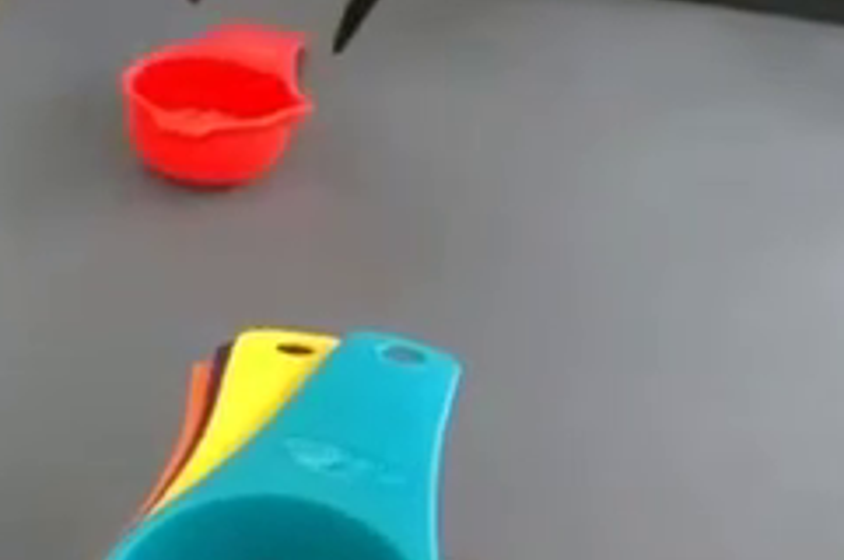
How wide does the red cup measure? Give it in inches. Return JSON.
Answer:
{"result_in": 2.6}
